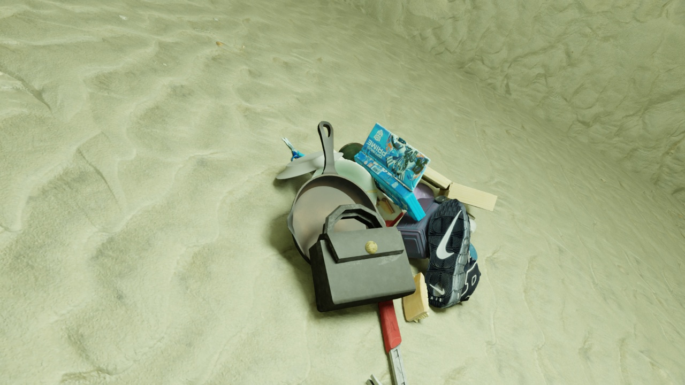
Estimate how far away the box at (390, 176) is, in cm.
119.3
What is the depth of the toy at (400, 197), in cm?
137.4
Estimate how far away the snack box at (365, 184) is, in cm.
126.5
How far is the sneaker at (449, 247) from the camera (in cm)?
114.6
